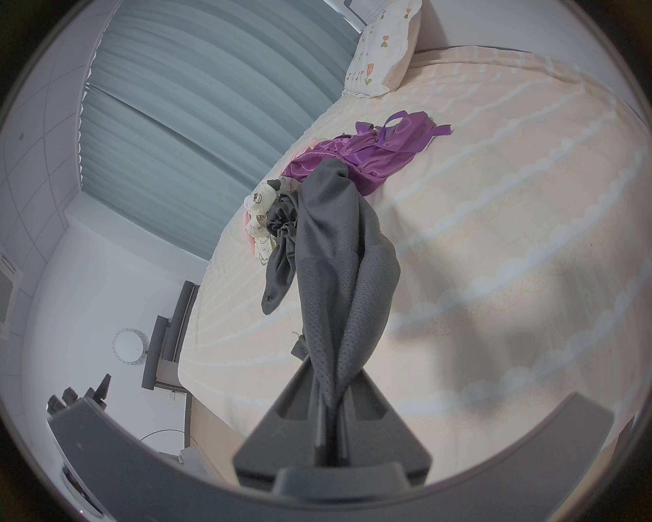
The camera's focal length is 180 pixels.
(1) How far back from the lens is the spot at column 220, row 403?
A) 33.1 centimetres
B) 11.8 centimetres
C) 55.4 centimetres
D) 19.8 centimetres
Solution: A
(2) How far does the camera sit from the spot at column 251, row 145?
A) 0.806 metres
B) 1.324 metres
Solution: B
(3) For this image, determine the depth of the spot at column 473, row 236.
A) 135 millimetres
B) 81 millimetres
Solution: A
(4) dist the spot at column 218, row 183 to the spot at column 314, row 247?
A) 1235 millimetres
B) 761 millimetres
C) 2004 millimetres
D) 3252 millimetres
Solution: C
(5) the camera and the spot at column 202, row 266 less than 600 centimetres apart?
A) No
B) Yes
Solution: B
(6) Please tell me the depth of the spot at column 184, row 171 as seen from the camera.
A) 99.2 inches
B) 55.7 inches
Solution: B
